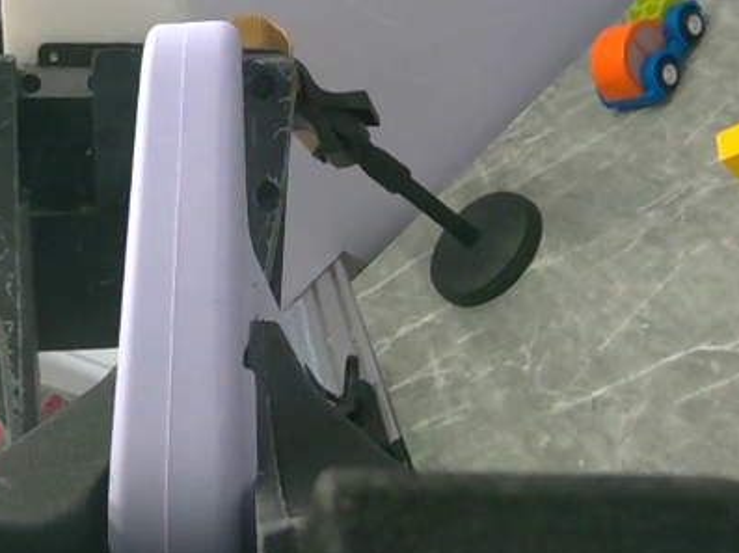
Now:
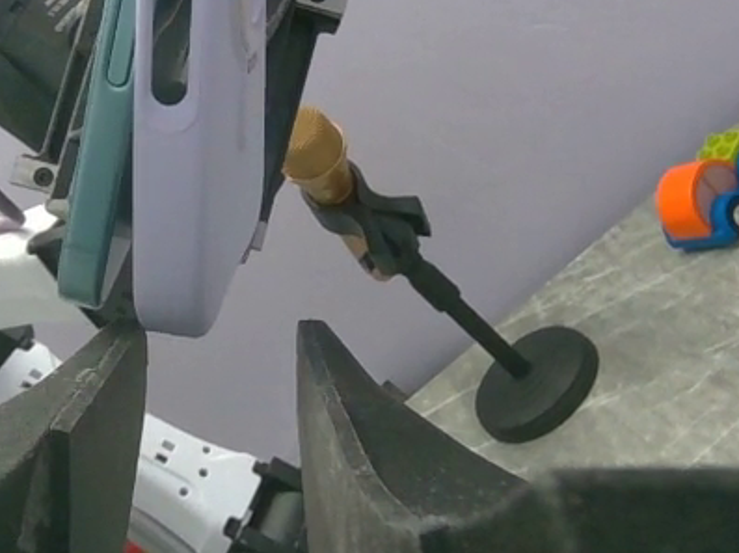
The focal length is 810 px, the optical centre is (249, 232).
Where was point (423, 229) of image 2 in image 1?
[372, 120]
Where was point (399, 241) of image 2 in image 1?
[349, 135]
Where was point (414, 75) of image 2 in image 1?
out of view
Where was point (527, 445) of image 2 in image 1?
[481, 308]
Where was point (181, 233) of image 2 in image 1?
moved
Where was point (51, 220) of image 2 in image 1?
hidden
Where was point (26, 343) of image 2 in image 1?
hidden
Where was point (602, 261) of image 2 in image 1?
[539, 122]
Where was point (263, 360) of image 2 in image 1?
hidden
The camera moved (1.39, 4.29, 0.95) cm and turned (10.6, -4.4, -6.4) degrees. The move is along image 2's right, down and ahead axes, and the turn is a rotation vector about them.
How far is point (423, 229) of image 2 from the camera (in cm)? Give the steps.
In image 1: (372, 120)
Lens distortion: small
With the camera's turn undone = (372, 120) rotated by (-10.6, 4.4, 6.4) degrees = (439, 288)
Shift in y = 288 - 229 = 59 px
Pixels from centre = 288 - 232 = 56 px
Depth = (focal length × move down - pixels from centre × move ahead) / shift = (810 × 4.29 - 56 × 0.95) / 59 = (3474.9 - 53.2) / 59 = 3421.7 / 59 = 58.0 cm
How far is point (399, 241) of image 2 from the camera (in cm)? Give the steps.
In image 1: (349, 135)
Lens distortion: small
With the camera's turn undone = (349, 135) rotated by (-10.6, 4.4, 6.4) degrees = (414, 300)
Shift in y = 300 - 241 = 59 px
Pixels from centre = 300 - 232 = 68 px
Depth = (focal length × move down - pixels from centre × move ahead) / shift = (810 × 4.29 - 68 × 0.95) / 59 = (3474.9 - 64.6) / 59 = 3410.3 / 59 = 57.8 cm
